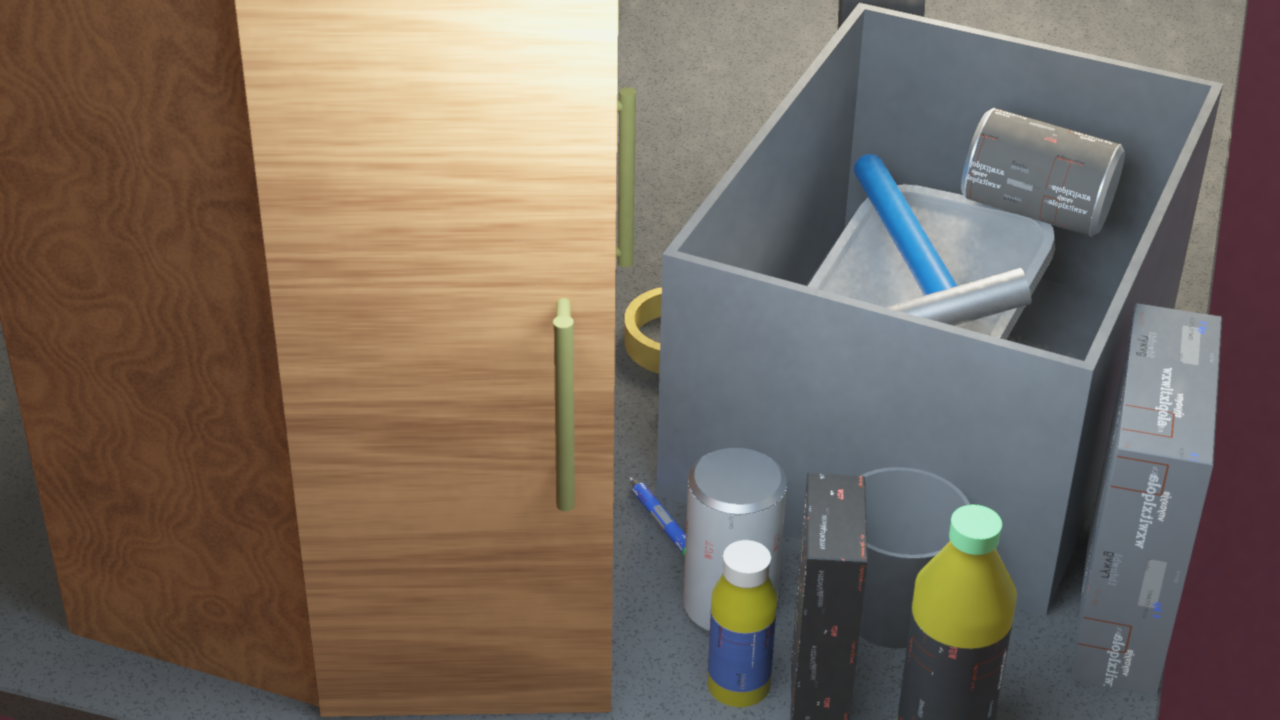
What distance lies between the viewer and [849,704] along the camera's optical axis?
1.311 metres

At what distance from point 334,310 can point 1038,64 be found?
0.728 meters

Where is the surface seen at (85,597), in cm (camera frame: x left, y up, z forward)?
(37.4, -16.0, 138.2)

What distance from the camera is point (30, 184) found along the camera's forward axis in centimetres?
116.9

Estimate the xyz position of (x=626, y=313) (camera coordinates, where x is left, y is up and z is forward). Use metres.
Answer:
(0.011, 0.038, 1.673)

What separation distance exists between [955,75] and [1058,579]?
1.487ft

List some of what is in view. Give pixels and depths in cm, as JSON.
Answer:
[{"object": "pen", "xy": [659, 514], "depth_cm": 150.3}]

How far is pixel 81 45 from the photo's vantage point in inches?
43.07

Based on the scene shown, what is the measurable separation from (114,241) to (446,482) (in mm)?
240

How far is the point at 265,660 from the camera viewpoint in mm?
1354

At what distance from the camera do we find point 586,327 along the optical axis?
1.161 m

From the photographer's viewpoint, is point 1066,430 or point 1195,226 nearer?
point 1066,430

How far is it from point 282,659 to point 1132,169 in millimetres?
790

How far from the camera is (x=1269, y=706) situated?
8.033 feet

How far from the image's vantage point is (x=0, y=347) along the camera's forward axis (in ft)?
5.461

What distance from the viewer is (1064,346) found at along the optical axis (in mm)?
1681

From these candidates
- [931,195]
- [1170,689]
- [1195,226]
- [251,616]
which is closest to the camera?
[251,616]

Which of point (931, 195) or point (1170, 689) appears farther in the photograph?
point (1170, 689)
